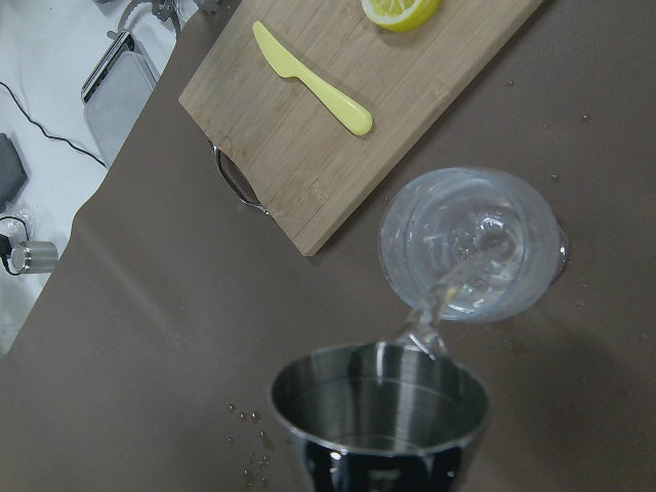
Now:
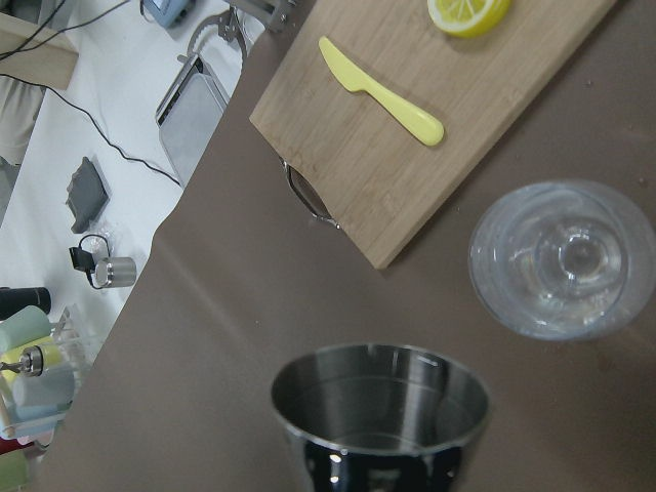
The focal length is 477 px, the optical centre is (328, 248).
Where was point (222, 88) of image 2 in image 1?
[154, 68]
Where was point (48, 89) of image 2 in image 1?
out of view
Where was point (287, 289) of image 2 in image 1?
[215, 276]
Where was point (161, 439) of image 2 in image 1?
[79, 432]
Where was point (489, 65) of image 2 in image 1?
[417, 59]
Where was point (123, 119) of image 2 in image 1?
[46, 94]
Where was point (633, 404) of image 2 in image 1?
[539, 387]
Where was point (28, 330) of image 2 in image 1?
out of view
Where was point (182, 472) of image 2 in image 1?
[102, 465]
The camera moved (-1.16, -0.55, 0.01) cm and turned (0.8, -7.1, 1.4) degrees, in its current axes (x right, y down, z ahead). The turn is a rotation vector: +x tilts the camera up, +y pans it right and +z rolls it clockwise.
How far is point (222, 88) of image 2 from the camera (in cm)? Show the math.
Same point in image 1: (154, 68)
Lens distortion: small
Corrected for the turn = (154, 68) rotated by (-0.8, 7.1, -1.4) degrees = (215, 85)
Disparity in x = 215 − 222 = -7 px, too small to triangulate
Depth by eye ≈ 74.1 cm
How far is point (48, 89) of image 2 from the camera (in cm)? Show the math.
Same point in image 1: out of view, so can't triangulate
Depth by eye ≈ 111.8 cm
